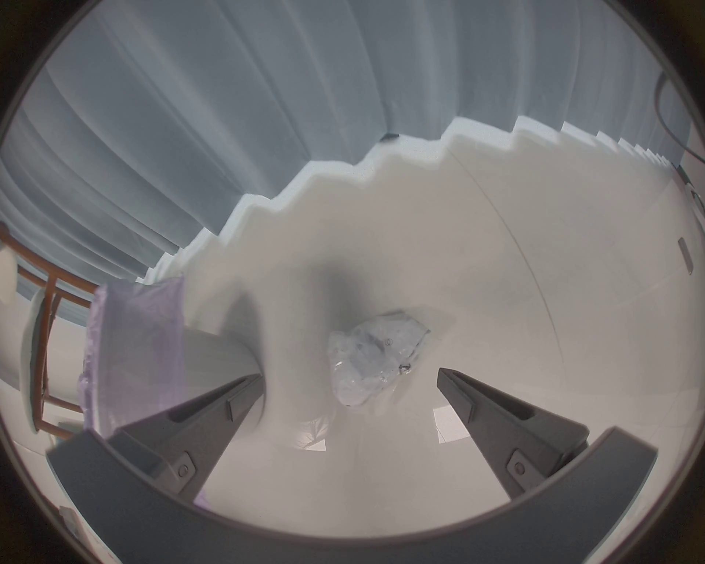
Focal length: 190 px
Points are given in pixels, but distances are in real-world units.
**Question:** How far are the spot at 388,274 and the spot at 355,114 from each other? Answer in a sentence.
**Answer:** The spot at 388,274 and the spot at 355,114 sit about 29.3 cm from each other.

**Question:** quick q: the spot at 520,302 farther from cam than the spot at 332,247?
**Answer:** No

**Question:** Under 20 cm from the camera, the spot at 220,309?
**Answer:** No

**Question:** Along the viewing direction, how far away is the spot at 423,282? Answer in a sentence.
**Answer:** The spot at 423,282 sits 24.4 cm from the camera.

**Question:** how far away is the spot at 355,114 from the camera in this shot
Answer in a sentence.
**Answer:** Along the camera's viewing axis, the spot at 355,114 is 27.4 cm out.

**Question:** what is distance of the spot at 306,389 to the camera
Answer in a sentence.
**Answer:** Looking through the camera, the spot at 306,389 is about 24.5 cm away.

